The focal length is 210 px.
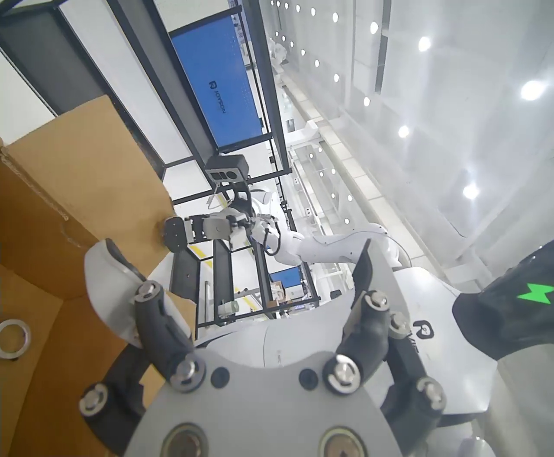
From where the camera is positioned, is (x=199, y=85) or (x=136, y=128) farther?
(x=199, y=85)

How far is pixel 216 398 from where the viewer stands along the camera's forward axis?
0.053m

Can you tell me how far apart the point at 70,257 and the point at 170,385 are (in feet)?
1.013

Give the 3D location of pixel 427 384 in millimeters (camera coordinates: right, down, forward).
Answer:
(51, 47, 60)

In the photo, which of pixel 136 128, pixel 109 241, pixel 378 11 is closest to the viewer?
pixel 109 241

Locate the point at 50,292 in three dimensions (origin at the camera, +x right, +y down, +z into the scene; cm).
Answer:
(-33.7, 9.5, 30.3)

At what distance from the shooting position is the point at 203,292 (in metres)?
2.064

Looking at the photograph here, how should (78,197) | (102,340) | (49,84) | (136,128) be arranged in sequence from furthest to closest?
(136,128) → (49,84) → (102,340) → (78,197)

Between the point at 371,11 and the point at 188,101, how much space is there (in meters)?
5.091

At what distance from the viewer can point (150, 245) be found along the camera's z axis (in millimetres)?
324

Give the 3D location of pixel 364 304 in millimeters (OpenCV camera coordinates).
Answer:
(39, 28, 79)

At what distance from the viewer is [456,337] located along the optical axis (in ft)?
1.122

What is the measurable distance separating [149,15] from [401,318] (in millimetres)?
1089

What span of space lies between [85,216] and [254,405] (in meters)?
0.285

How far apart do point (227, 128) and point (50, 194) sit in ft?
9.675

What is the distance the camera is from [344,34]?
4.325 metres

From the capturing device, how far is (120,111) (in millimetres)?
912

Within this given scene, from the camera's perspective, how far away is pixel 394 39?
348.1 cm

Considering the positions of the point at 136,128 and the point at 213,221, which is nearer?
the point at 213,221

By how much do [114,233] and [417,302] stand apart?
51.6cm

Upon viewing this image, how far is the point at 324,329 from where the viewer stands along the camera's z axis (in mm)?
468

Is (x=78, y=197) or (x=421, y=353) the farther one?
(x=421, y=353)

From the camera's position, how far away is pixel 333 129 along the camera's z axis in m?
5.821
